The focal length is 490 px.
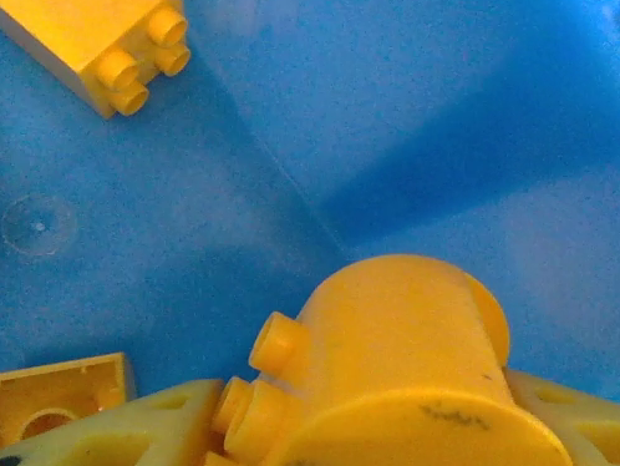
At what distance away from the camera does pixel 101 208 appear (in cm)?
13.6

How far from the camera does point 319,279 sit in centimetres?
14.4

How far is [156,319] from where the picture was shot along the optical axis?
0.136 metres

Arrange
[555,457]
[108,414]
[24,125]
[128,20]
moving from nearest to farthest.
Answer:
[555,457] < [108,414] < [128,20] < [24,125]

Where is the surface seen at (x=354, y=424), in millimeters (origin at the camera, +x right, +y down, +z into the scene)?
(5, 22, 57)

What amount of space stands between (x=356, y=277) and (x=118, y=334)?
0.079 metres

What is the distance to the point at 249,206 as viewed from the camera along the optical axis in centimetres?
14.3

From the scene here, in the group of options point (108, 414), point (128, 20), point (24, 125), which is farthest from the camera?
point (24, 125)

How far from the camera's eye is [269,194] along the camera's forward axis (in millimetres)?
145

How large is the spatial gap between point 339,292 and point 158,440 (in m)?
0.034

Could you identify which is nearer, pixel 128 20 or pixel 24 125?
pixel 128 20

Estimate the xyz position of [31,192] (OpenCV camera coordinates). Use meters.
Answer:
(-0.073, -0.011, 0.133)

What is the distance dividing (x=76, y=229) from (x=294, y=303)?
0.202 feet

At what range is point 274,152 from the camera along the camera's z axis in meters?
0.145

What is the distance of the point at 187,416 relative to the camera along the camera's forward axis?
0.076 metres

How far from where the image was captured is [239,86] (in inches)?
5.48

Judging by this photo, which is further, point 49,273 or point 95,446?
point 49,273

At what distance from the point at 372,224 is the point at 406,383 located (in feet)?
0.226

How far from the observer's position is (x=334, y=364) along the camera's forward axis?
65 millimetres

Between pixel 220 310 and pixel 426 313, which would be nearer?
pixel 426 313

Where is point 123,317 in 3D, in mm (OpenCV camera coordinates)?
(-49, 22, 134)

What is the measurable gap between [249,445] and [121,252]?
0.284ft
